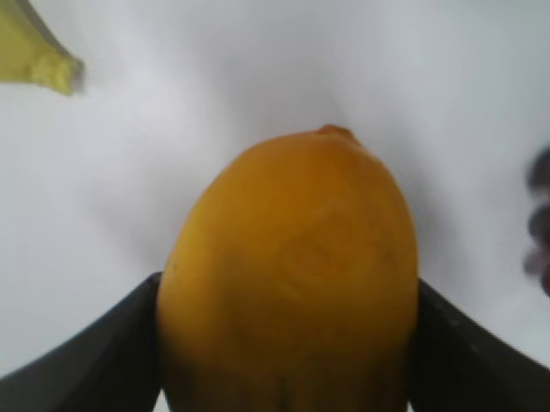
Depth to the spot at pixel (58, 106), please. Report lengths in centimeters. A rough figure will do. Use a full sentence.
The depth of the spot at pixel (58, 106) is 18 cm.

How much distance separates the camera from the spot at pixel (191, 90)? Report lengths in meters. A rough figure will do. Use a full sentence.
The spot at pixel (191, 90) appears at a camera distance of 0.18 m.

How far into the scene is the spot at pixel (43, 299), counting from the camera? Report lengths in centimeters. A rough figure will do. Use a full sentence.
The depth of the spot at pixel (43, 299) is 20 cm.

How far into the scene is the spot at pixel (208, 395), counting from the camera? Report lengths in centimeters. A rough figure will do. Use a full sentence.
The camera is separated from the spot at pixel (208, 395) by 9 cm.

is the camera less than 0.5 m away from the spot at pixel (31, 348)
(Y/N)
Y.

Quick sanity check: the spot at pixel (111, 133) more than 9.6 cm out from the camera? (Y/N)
Y.

